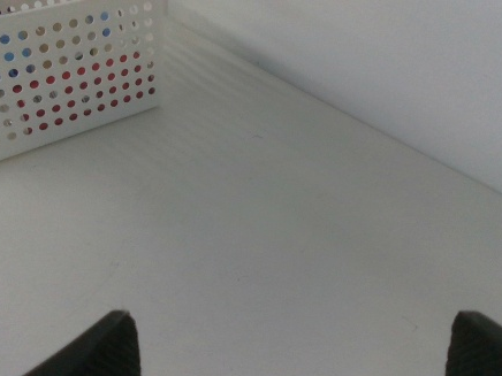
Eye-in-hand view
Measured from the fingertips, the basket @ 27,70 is 441 millimetres away.
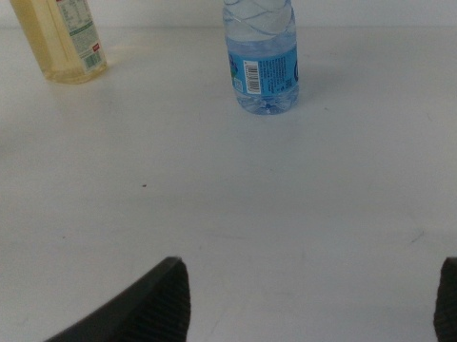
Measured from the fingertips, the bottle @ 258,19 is 297 millimetres away.
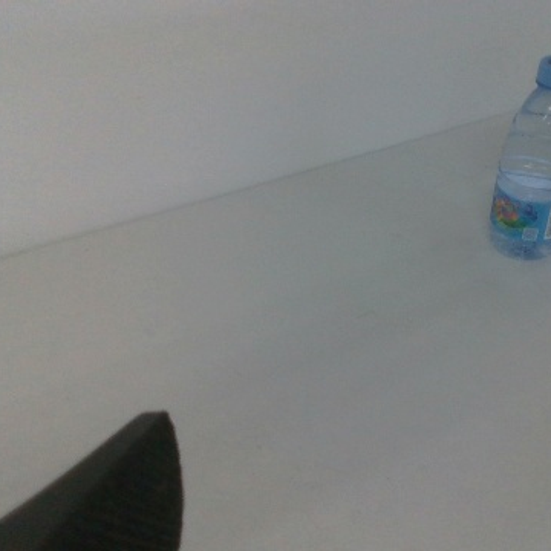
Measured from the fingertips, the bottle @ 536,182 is 448 millimetres away.
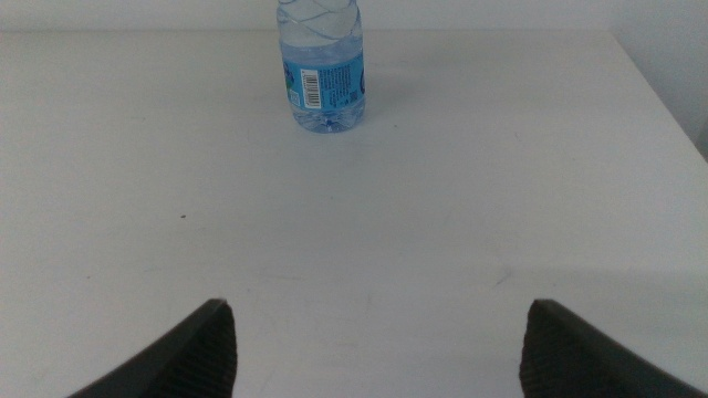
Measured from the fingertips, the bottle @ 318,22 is 297 millimetres away.
